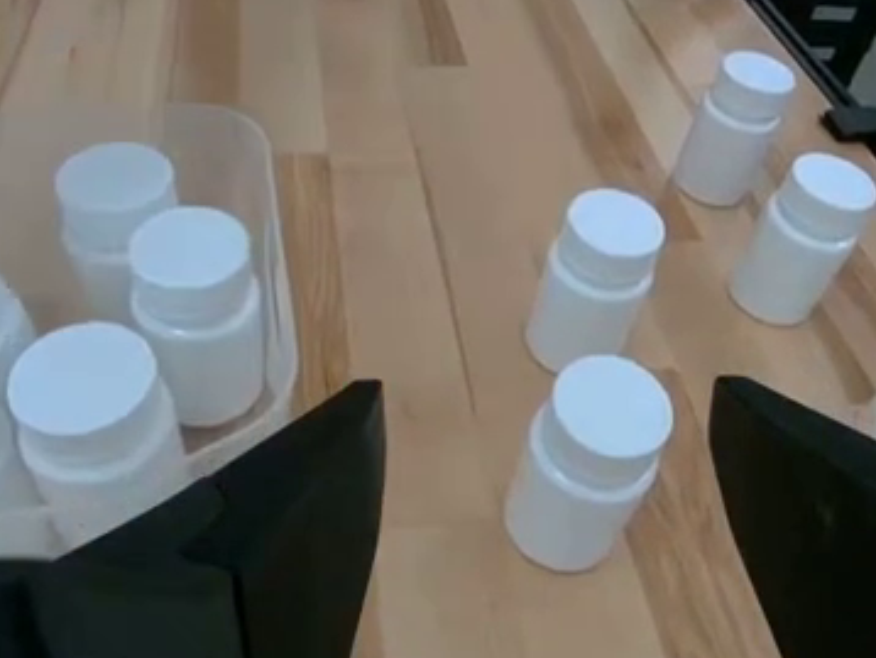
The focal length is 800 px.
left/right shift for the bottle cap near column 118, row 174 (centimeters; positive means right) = -13.0
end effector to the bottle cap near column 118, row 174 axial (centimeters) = 15.6
